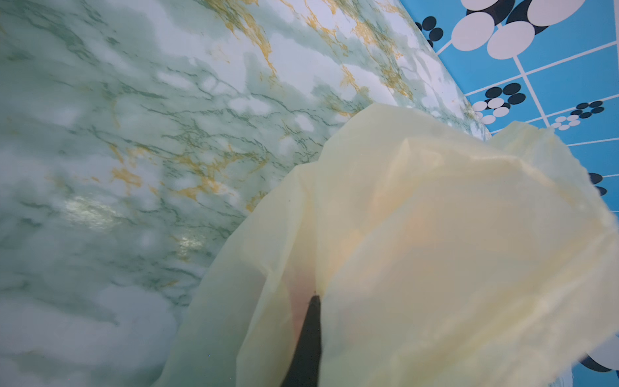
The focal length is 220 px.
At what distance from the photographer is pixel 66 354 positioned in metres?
0.105

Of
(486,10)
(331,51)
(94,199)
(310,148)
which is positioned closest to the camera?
(94,199)

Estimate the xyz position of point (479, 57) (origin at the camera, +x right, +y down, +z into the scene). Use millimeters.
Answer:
(287, -216, 355)

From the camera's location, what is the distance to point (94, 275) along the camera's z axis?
11.1cm

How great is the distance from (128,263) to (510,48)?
1.723ft

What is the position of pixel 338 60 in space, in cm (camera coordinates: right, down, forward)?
(3.0, -12.3, 21.3)

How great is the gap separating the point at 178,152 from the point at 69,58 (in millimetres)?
62

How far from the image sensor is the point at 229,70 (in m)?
0.154

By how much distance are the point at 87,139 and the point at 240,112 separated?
0.081 metres

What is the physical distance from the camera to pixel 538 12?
283 mm

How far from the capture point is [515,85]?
1.219ft

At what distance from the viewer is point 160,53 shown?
0.133 metres

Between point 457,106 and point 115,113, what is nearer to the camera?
point 115,113

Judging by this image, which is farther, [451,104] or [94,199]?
[451,104]

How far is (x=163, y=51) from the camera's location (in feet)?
0.438

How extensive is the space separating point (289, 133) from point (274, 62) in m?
0.055

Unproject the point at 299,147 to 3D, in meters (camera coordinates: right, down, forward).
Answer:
(-0.007, -0.036, 0.180)

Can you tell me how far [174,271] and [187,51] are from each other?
0.126 m

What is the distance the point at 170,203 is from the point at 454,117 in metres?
0.395

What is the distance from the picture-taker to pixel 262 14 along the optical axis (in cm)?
17.2

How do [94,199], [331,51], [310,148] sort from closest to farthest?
[94,199]
[310,148]
[331,51]

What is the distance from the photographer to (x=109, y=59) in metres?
0.120

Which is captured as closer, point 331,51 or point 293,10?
point 293,10
